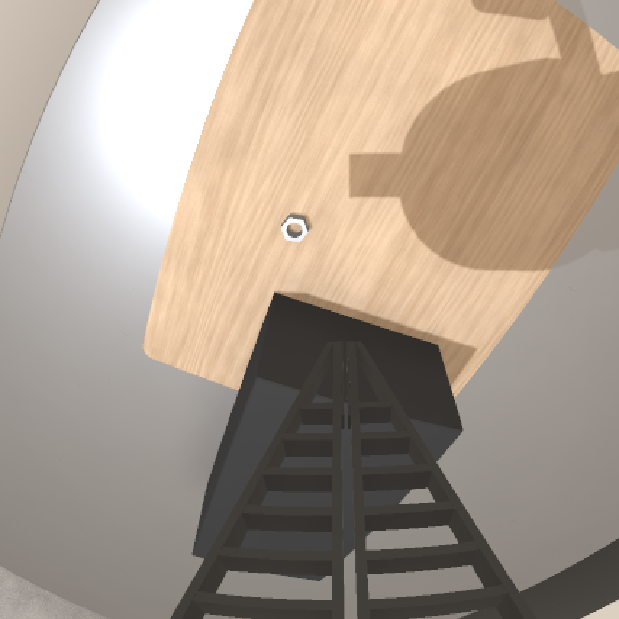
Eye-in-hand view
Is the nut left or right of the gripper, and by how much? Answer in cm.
2.8cm left.
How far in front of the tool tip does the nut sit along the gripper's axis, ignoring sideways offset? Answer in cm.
12.0cm.
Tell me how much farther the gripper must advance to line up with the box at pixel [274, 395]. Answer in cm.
4.9cm.
